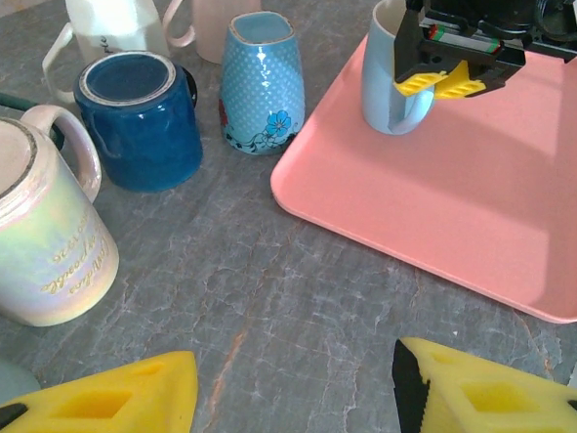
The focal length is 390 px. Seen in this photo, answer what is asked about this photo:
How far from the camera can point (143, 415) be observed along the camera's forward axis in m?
0.06

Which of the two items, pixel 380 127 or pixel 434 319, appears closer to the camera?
pixel 434 319

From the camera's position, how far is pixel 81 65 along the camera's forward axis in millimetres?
433

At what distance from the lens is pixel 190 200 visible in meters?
0.33

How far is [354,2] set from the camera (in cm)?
55.1

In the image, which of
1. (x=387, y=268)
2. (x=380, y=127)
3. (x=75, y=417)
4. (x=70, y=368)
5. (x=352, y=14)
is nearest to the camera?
(x=75, y=417)

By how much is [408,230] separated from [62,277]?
0.26 m

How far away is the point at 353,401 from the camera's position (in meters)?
0.25

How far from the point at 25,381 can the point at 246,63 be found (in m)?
0.26

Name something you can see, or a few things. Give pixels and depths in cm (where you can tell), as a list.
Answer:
- light blue mug (387,74)
- pink tray (489,196): 34.8 cm

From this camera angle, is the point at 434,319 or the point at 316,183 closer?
the point at 434,319

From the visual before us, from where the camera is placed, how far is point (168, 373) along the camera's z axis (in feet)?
0.25

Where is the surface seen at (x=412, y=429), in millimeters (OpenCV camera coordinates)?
(25, 42, 76)

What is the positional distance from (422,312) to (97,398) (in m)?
0.26

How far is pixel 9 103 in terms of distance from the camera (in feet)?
0.95

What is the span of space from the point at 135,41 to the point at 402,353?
352 mm

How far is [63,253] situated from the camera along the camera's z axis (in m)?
0.22

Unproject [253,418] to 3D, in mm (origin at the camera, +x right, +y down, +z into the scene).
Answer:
(-22, 125, 237)
